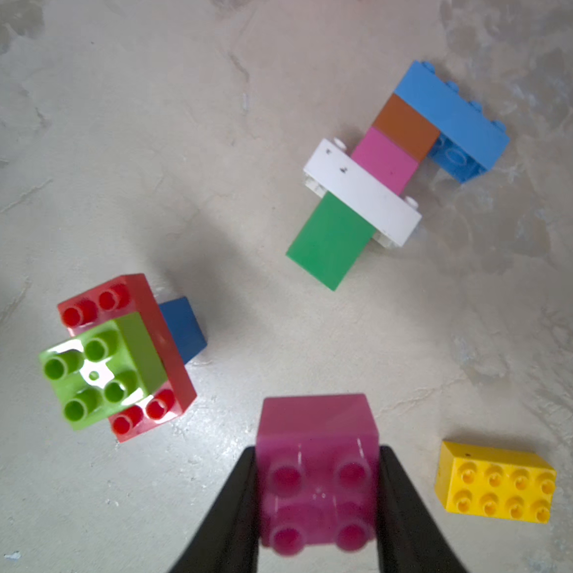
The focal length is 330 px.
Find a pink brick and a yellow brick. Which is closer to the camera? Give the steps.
Pink brick: pixel (317, 437), depth ≈ 8.4 cm
Yellow brick: pixel (490, 482), depth ≈ 20.1 cm
Comparison: 8.4 < 20.1
Closer: pink brick
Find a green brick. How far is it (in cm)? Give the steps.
Position in the image: (103, 369)
Edges: (86, 331), (123, 410)
Size in pixels = √((123 − 86)² + (410 − 331)²) = 87 px
True size ≈ 3.1 cm
Distance from the camera = focal length × true size / size in pixels = 330 × 3.1 / 87 = 11.8 cm
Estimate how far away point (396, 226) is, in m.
0.176
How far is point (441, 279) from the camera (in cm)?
21.3
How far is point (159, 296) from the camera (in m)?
0.204
